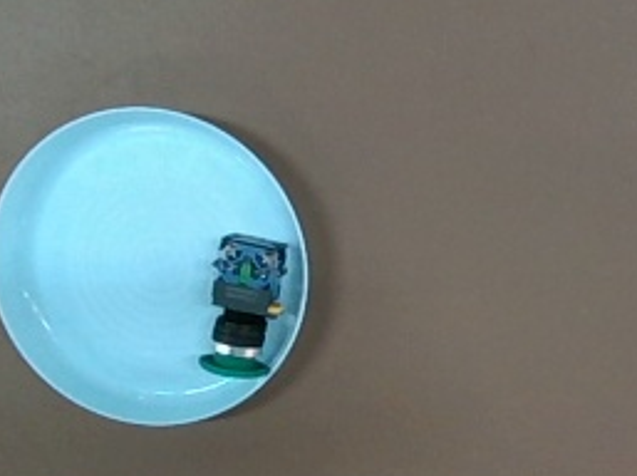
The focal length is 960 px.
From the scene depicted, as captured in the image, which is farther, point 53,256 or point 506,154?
point 53,256

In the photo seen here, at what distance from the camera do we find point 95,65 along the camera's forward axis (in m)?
0.584

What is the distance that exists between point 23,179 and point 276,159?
143 mm

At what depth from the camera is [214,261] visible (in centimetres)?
55.4

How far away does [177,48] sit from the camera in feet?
1.879

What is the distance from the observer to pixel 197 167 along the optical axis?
1.892ft

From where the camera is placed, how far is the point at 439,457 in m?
0.573

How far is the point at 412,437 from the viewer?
1.885ft

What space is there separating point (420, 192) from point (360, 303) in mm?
75

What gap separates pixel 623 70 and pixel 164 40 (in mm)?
259

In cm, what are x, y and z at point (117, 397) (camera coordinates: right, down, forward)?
(-11.6, 9.6, 59.9)

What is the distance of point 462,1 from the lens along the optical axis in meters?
0.535

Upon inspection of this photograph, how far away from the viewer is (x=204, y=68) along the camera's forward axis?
1.873ft

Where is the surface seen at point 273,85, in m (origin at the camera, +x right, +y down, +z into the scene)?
(-0.023, -0.086, 0.564)

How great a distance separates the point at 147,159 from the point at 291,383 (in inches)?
6.06

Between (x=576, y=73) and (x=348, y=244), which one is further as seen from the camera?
(x=348, y=244)

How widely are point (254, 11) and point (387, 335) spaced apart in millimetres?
200

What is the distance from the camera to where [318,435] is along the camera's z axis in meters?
0.587

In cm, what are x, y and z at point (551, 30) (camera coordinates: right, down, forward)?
(13.0, -11.5, 52.6)

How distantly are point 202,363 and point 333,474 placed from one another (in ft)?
0.350
